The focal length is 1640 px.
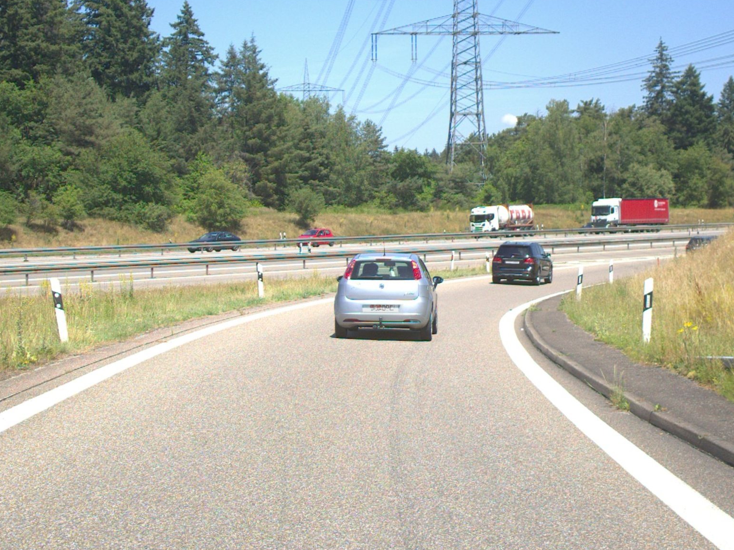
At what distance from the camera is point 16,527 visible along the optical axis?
29.4 feet

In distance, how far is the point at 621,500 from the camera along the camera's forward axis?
409 inches

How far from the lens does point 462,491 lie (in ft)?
34.9

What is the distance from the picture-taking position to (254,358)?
22.4 meters

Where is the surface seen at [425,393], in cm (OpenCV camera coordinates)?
(63, 129, 1792)

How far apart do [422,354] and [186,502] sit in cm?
1442

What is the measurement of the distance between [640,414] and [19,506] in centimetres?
793

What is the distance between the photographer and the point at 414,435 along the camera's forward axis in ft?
45.3

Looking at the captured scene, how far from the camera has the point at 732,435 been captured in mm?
13250

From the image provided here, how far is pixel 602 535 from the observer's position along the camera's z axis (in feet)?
30.0

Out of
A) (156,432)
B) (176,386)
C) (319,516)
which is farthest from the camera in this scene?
(176,386)

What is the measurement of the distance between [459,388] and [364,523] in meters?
9.34

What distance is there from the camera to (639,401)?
16329 mm

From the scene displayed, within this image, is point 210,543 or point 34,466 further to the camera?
point 34,466

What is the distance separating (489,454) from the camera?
12.7m

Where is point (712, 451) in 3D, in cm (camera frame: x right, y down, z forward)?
(275, 139, 1306)

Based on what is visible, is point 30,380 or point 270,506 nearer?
point 270,506

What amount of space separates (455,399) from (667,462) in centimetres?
499

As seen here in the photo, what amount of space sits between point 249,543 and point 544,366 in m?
14.1

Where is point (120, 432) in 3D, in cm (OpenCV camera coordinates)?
(-204, 130, 1351)

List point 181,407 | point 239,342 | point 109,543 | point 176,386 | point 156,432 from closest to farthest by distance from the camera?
point 109,543, point 156,432, point 181,407, point 176,386, point 239,342

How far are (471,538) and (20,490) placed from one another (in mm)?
3145

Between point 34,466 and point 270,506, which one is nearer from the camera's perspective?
point 270,506
